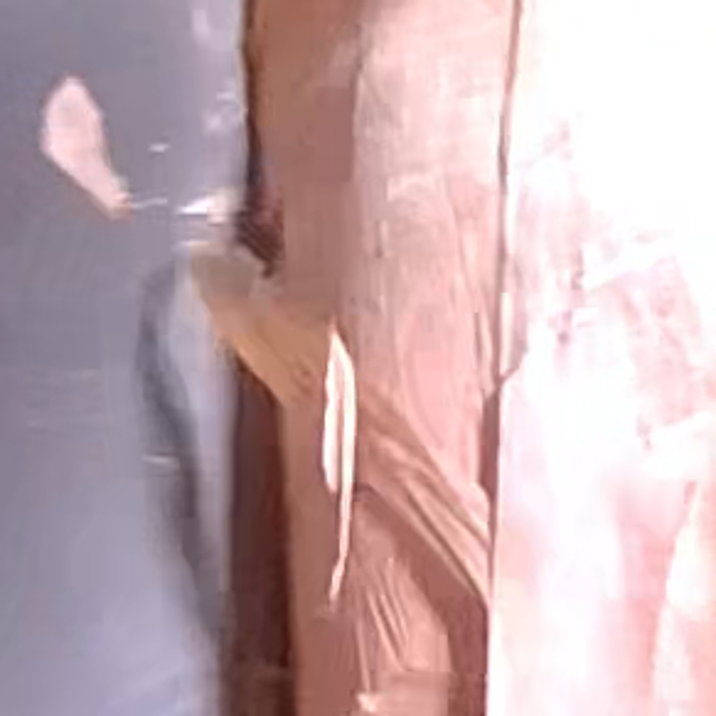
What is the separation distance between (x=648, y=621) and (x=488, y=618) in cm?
10.0

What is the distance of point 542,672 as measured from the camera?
82.1 cm

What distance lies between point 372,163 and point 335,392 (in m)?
0.40

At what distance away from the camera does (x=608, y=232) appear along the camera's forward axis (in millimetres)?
1188

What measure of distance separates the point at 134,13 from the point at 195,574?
1.56 metres

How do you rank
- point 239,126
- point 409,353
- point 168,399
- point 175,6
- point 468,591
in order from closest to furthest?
1. point 468,591
2. point 409,353
3. point 168,399
4. point 239,126
5. point 175,6

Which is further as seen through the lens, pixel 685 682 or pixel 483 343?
pixel 483 343

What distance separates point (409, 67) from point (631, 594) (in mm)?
877

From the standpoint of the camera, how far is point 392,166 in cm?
143.5

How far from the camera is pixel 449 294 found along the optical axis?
119.7cm

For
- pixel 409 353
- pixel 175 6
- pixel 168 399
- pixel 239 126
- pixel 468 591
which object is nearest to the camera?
pixel 468 591

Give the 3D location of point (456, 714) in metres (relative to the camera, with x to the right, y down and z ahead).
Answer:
(0.056, 0.204, 0.828)

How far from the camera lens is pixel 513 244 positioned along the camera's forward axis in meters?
1.22

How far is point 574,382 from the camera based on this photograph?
3.391ft

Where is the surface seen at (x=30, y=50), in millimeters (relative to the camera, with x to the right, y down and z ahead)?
(-536, -504, 2367)

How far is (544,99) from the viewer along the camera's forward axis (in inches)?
55.67

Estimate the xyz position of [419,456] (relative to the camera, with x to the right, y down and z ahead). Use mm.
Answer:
(43, 70, 1030)

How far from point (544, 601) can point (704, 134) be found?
0.56 metres

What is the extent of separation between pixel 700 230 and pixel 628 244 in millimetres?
53

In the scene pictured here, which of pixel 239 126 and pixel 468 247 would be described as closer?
pixel 468 247

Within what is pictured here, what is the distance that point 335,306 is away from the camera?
1.26 metres

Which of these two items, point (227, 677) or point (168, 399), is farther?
point (168, 399)

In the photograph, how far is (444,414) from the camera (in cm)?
106.2
